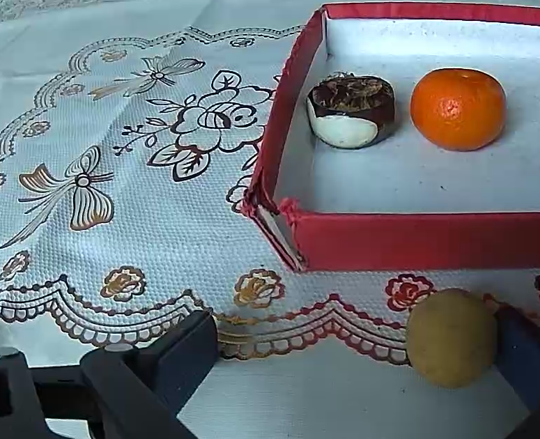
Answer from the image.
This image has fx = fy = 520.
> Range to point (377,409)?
5.6in
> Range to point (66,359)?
6.6in
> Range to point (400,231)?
6.3in
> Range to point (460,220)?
6.0in
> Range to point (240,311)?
7.0in
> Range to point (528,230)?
6.1in
